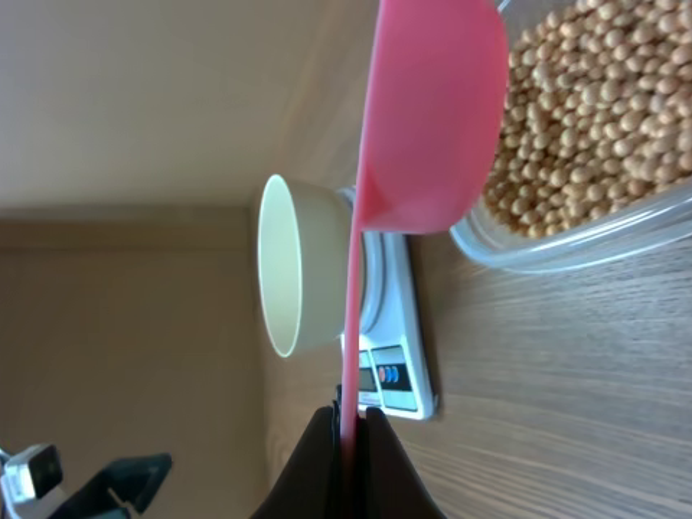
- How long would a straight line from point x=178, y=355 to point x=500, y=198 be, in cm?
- roughly 103.5 centimeters
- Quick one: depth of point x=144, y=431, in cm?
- roughly 104.1 centimeters
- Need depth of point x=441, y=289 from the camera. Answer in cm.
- roughly 36.2 centimeters
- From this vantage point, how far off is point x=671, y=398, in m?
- roughly 0.194 meters
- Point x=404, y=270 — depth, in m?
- roughly 0.390 meters
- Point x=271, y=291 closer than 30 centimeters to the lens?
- nope
